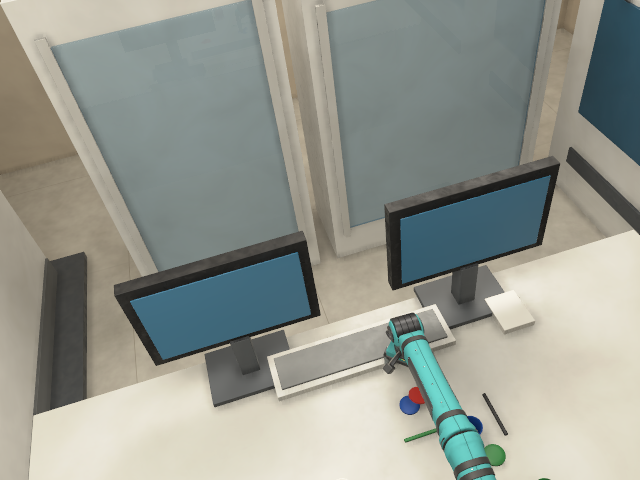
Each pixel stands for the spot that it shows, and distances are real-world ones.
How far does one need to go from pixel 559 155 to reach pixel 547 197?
1.841m

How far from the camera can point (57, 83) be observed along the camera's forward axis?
2.168 m

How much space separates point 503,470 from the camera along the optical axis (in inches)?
62.55

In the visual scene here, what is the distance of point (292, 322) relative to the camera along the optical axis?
177.5 cm

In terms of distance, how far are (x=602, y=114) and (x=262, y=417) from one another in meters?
2.264

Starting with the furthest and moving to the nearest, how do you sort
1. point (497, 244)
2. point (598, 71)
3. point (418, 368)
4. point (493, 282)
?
point (598, 71) → point (493, 282) → point (497, 244) → point (418, 368)

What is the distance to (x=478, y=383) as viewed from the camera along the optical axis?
5.835ft

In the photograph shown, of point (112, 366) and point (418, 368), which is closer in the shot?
point (418, 368)

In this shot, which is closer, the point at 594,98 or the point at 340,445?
the point at 340,445

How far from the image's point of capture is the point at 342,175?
2.864 metres

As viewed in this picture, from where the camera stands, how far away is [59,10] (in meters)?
2.018

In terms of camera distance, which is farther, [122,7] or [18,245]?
[18,245]

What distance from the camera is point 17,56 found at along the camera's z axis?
3.749 meters

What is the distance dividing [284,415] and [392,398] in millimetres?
337

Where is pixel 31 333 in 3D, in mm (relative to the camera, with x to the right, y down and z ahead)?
(-1419, 460, 2840)

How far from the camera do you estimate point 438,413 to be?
1.341 meters

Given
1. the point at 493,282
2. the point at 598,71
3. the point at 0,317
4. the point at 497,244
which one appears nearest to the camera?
the point at 497,244

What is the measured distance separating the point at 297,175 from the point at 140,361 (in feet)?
4.092

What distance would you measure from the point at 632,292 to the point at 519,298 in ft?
1.243

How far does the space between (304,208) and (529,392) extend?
154.8 cm

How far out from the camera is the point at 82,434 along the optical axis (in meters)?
1.816

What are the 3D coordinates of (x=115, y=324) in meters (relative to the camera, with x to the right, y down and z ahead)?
(-1.115, 0.461, 3.148)

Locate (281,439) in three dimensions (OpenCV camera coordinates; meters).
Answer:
(-0.115, 0.597, 1.727)
